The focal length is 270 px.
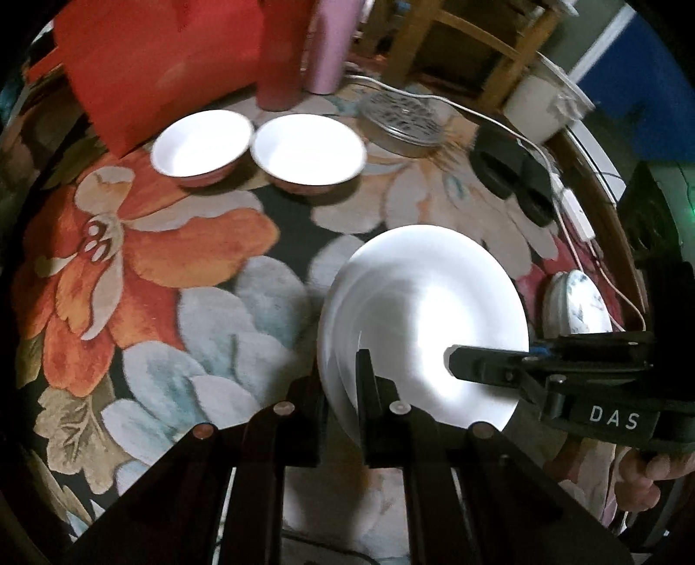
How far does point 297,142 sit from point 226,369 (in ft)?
0.80

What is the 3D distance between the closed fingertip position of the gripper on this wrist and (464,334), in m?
0.07

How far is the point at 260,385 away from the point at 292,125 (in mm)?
264

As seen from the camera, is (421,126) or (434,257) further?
(421,126)

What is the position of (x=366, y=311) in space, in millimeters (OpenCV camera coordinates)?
(10, 11, 134)

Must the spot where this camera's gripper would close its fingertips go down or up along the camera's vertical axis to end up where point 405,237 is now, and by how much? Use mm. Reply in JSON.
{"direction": "up", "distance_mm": 58}

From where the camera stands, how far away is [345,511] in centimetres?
17.7

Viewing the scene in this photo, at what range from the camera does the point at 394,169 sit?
32.4cm

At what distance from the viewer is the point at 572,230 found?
43.4 centimetres

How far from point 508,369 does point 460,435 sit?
0.05m

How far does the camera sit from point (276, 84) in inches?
10.73

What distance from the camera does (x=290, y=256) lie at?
0.25 meters

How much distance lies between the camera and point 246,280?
22.8cm

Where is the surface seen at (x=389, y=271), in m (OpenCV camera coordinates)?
(0.021, -0.009, 0.130)

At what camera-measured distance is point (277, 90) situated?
0.928ft

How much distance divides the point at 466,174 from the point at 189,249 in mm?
397

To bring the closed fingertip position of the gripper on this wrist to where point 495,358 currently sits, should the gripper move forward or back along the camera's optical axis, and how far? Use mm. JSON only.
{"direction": "back", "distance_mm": 19}

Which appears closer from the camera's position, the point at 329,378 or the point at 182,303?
the point at 329,378

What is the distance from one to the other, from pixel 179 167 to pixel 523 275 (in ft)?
1.53

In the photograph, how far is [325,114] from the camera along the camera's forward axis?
1.099 feet

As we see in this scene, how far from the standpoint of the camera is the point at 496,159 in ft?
1.16

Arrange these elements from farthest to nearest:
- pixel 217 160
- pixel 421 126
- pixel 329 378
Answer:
pixel 421 126, pixel 217 160, pixel 329 378

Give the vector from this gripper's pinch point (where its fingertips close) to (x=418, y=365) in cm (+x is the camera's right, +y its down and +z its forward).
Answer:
(4.0, 0.7, 0.9)

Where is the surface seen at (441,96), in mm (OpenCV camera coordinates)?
(217, -443, 467)

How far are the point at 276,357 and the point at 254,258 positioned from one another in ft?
0.30

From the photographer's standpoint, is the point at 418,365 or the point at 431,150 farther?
the point at 431,150

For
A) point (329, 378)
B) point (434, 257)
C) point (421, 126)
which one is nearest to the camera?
point (329, 378)
